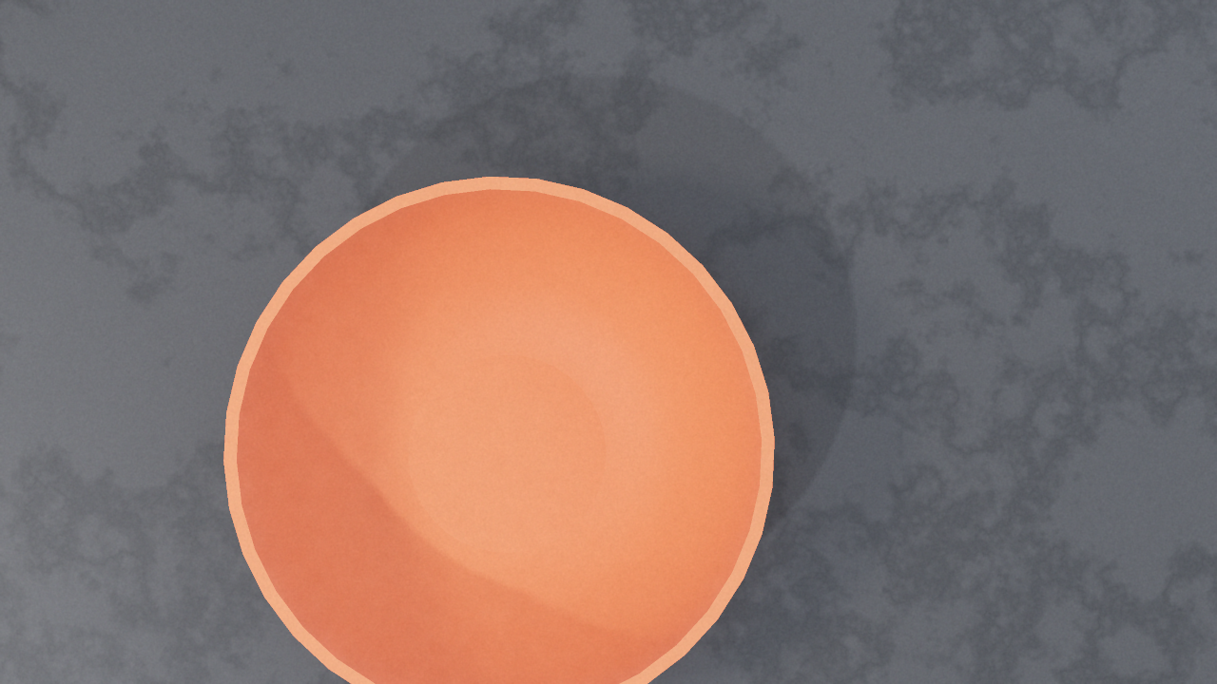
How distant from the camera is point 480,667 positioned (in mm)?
585

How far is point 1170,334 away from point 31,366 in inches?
11.33

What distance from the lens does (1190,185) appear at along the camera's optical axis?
61.6 cm

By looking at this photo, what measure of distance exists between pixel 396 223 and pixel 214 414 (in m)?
0.077

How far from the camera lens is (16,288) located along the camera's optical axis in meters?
0.614

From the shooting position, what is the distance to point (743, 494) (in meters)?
0.575

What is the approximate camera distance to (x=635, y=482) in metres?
0.606

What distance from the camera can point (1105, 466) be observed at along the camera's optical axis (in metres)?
0.612

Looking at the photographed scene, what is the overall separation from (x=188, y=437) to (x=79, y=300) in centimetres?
4.5

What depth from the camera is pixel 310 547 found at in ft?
1.926

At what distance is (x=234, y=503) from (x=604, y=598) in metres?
0.096

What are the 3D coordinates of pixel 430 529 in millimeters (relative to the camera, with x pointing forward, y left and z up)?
(606, 45, -47)

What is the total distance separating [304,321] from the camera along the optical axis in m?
0.582

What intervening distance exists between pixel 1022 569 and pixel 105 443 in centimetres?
23.3

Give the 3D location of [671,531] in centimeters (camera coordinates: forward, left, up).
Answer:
(59.6, -1.6, -4.7)

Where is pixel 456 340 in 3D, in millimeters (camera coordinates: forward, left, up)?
(609, 38, 0)

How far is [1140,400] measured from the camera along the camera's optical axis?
0.613 meters

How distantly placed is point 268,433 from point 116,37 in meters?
0.115
